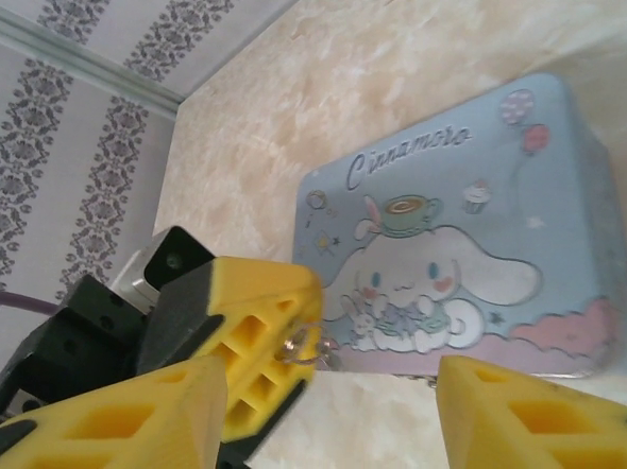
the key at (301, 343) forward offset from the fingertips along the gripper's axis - 46 mm
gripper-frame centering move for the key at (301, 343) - 11 mm left / 32 mm down
